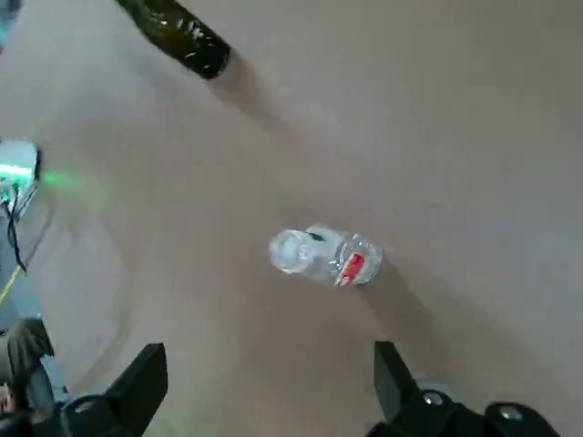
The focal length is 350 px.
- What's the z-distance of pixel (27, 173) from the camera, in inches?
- Somewhere near 40.5in.
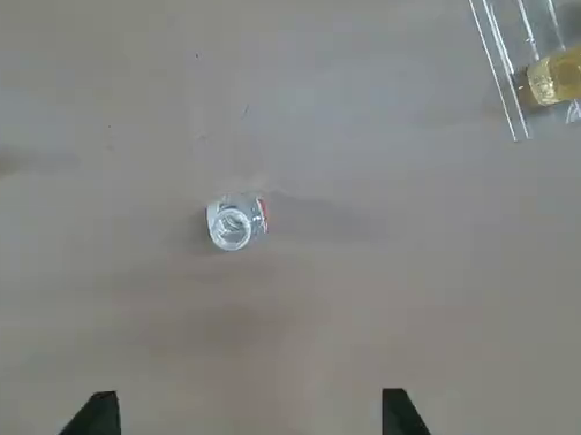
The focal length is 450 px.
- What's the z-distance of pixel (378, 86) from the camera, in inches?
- Somewhere near 24.5in.
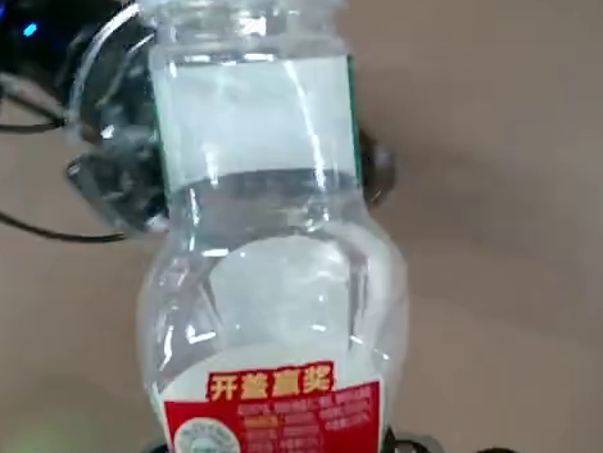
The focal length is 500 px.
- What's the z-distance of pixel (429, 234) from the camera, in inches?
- Somewhere near 21.7in.
